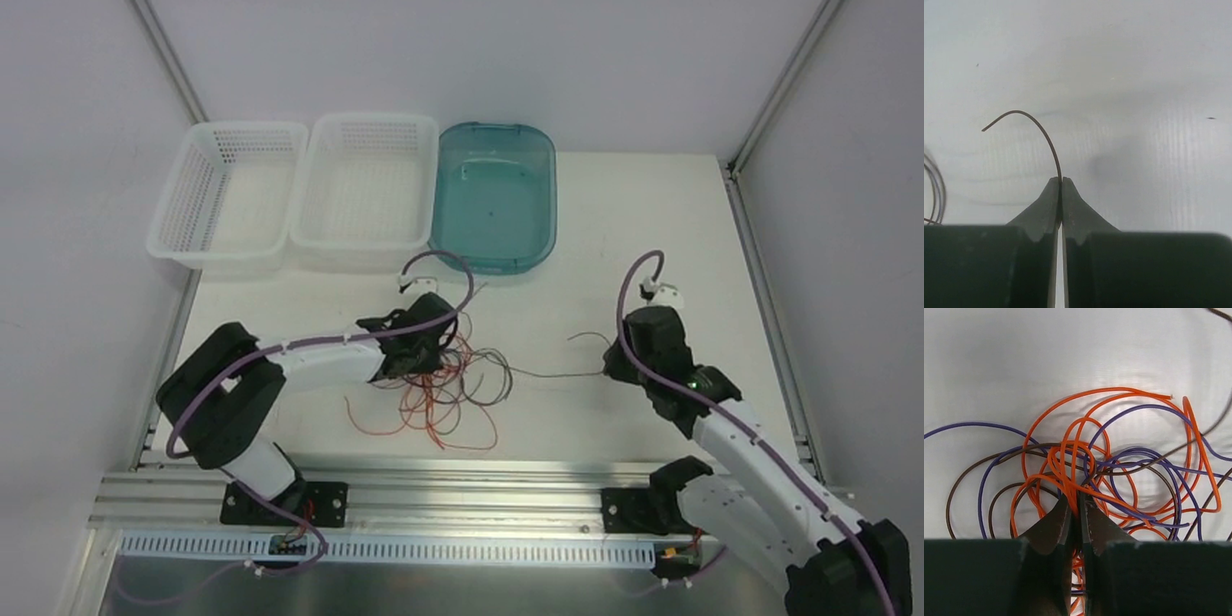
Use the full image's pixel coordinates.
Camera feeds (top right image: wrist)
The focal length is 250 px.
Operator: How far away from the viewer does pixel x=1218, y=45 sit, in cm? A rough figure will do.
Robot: Looks like 21 centimetres.
